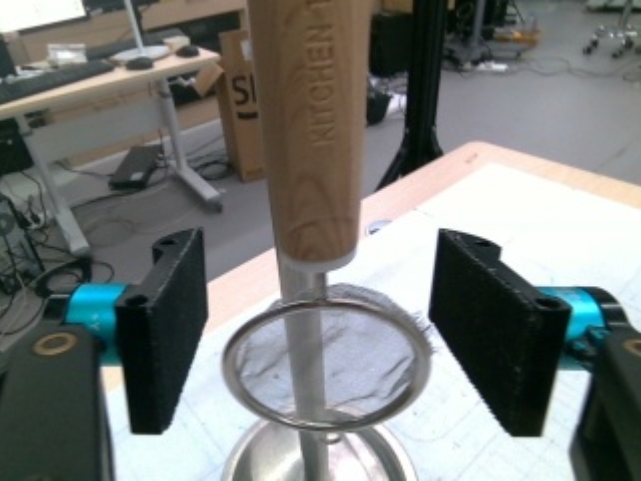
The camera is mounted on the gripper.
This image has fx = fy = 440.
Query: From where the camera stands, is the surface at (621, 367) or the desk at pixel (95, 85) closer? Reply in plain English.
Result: The surface at (621, 367) is nearer.
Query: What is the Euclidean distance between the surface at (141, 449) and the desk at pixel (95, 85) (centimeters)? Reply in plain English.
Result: I'd say 131.1 cm.
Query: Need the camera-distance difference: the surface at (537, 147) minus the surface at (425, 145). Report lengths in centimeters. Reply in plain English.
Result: I'd say 69.9 cm.
